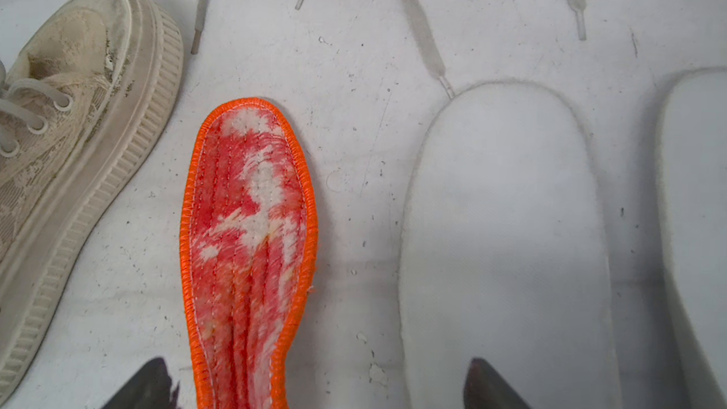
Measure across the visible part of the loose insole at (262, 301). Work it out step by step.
Real span ≈ 5.9 cm
Opposite edges: (184, 302), (306, 301)
Span in the image = √((306 − 184)² + (302 − 301)²) = 122 px
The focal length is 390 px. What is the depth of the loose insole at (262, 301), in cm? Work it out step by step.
Distance from the camera = focal length × real span ÷ span in the image = 390 × 5.9 ÷ 122 = 18.9 cm
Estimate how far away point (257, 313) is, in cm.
18.1
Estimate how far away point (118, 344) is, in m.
0.206
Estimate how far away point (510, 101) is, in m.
0.193
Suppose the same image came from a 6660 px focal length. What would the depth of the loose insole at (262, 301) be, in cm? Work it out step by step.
Distance from the camera = focal length × real span ÷ span in the image = 6660 × 5.9 ÷ 122 = 322.1 cm
